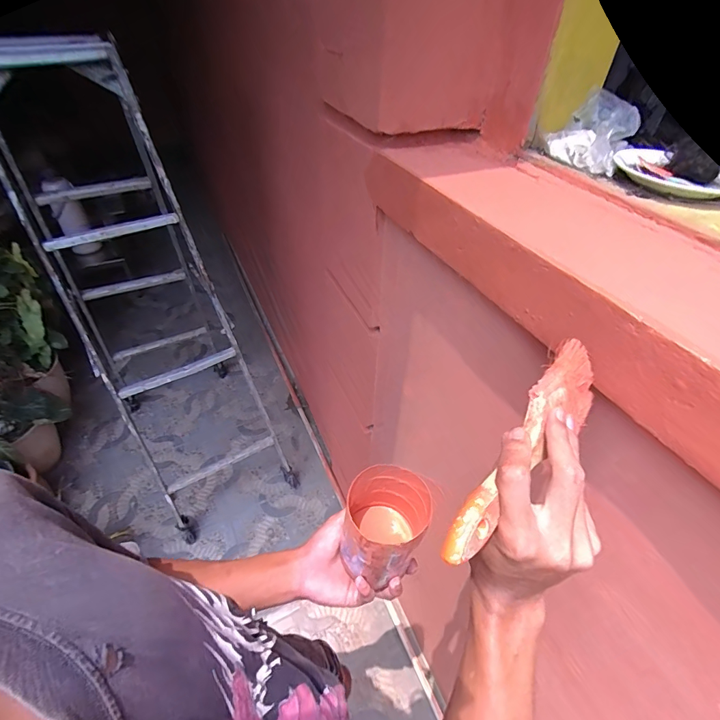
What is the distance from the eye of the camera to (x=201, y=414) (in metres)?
1.750

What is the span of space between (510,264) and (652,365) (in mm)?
152

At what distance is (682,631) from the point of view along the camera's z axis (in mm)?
348

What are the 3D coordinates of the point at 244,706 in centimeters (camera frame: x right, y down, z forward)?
(-7.6, 22.8, 25.6)

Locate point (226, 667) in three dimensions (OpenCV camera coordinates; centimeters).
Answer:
(-8.7, 20.1, 25.4)

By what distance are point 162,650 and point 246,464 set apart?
1.407 m

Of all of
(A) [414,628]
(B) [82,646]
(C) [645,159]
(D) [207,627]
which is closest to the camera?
(B) [82,646]

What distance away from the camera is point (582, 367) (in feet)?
1.022

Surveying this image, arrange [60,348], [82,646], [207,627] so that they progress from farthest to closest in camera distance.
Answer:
[60,348] > [207,627] > [82,646]

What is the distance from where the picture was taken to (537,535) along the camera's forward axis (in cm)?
23.6

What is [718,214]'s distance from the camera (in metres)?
0.402

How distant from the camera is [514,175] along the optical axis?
1.647 ft

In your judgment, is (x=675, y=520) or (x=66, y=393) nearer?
(x=675, y=520)

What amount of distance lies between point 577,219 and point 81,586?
523 mm

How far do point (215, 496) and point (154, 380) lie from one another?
63.9cm

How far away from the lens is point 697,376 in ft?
0.863

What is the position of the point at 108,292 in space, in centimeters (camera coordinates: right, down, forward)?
(-81.5, -22.1, 126.3)

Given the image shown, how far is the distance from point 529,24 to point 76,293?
1311mm

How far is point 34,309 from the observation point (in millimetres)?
1462

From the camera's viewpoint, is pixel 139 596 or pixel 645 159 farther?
pixel 645 159

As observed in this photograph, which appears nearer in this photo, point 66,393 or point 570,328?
point 570,328

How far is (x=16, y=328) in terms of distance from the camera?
145.9 centimetres

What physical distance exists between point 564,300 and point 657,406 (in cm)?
10.7
